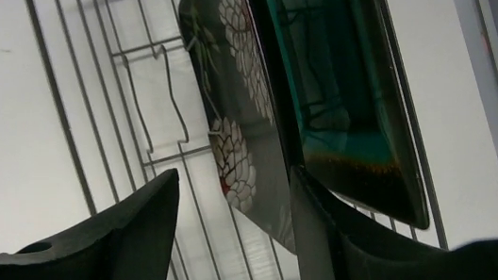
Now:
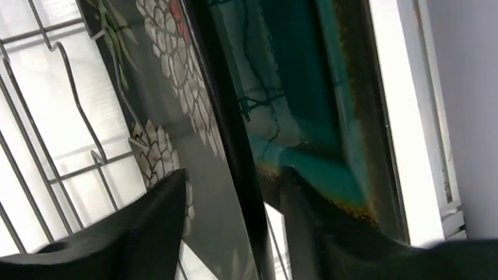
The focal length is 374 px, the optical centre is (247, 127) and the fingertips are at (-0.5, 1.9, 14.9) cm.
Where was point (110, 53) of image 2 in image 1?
[199, 61]
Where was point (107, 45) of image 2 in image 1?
[196, 54]
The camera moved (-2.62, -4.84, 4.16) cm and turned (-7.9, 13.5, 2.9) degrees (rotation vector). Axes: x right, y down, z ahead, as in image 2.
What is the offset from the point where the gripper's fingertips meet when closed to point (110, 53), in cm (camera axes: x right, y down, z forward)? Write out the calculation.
Same point in image 1: (199, 61)
Lens distortion: small
Corrected for the turn = (199, 61) rotated by (7.9, -13.5, -2.9) degrees = (96, 5)
Shift in y = 5 − 53 = -48 px
Pixels from centre = 5 − 127 = -122 px
Depth = (focal length × move down − pixels from centre × move ahead) ÷ shift = (374 × (-4.84) − (-122) × 4.16) ÷ (-48) = (-1810.16 − (-507.52)) ÷ (-48) = -1302.64 ÷ (-48) = 27.1 cm
Right of the camera = (x − centre x) × depth ÷ focal length = (110 − 247) × 27.1 ÷ 374 = -9.9 cm
Down from the camera = (y − centre y) × depth ÷ focal length = (53 − 127) × 27.1 ÷ 374 = -5.4 cm
From the fingertips = (right, down, depth) − fingertips = (-9.9, -5.4, 27.1) − (-0.5, 1.9, 14.9) = (-9.4, -7.3, 12.2) cm
Is that point where the fingertips would close? no
